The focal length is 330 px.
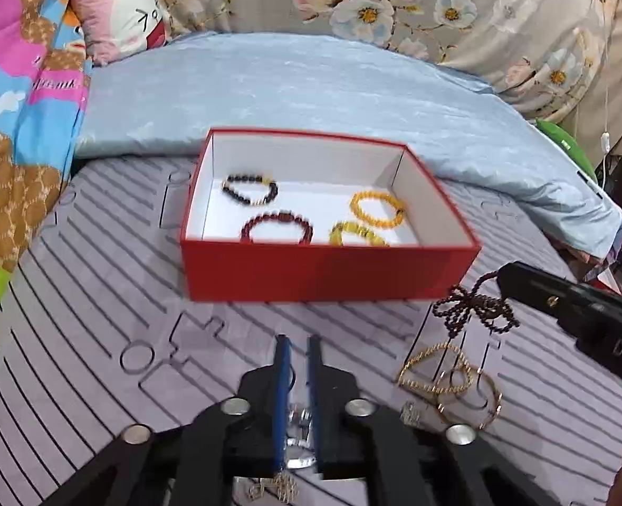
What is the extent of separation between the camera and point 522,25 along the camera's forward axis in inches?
31.07

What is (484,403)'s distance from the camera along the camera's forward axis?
21.1 cm

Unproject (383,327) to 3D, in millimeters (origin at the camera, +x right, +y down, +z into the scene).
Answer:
(58, 59, 249)

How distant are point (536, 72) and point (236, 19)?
1125 mm

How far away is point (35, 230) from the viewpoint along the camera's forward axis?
0.901ft

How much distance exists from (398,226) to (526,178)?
341mm

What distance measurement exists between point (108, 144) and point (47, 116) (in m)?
0.126

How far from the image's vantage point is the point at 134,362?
191 millimetres

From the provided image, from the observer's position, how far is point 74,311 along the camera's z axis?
20.4 centimetres

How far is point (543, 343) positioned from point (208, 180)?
1.273 feet

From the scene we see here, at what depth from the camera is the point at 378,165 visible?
380mm

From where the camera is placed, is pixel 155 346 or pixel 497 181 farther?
pixel 497 181

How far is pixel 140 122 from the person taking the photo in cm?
37.4

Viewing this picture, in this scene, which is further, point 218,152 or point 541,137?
point 541,137

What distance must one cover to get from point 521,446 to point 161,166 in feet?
1.562

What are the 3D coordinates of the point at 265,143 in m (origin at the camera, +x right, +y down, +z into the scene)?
(-0.050, -0.121, 0.342)

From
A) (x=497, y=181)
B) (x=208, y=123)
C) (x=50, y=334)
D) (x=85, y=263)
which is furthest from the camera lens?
(x=497, y=181)

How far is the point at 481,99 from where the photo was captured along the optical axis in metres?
0.945

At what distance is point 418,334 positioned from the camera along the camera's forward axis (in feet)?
0.816

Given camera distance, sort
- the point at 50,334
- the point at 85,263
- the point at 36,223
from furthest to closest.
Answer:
the point at 36,223, the point at 85,263, the point at 50,334

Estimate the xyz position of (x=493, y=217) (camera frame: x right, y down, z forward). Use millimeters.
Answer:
(256, -50, 404)

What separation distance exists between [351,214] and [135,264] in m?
0.225

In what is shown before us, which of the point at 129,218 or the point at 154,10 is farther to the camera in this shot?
the point at 154,10
